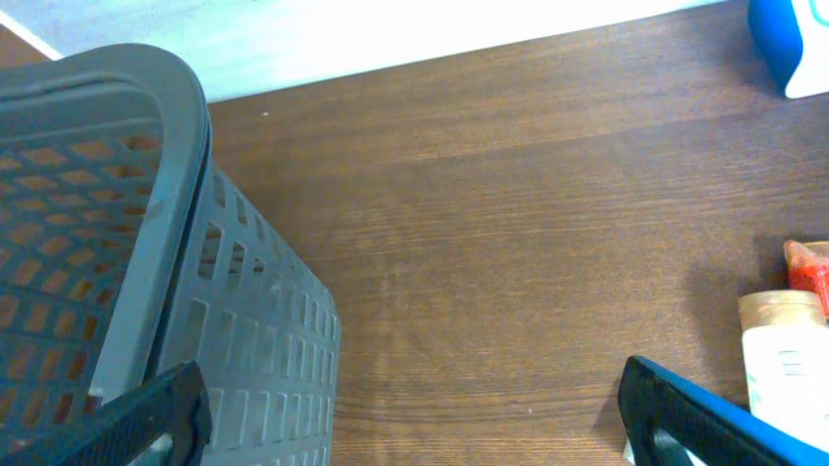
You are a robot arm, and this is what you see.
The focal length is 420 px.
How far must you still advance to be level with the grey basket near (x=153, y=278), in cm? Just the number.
4.9
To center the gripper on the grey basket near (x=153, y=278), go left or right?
left
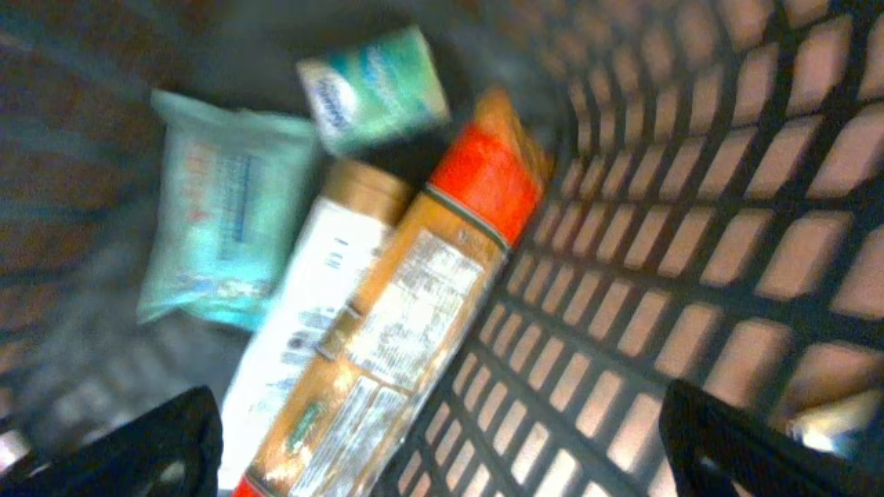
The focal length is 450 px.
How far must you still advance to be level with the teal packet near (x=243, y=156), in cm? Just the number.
17.7
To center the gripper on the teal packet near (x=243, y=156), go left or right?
left
